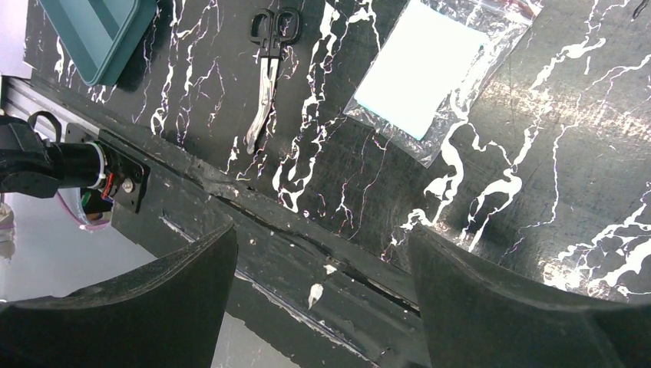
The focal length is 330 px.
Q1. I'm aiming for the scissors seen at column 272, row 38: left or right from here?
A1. Left

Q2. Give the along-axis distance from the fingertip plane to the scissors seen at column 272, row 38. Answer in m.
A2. About 0.242 m

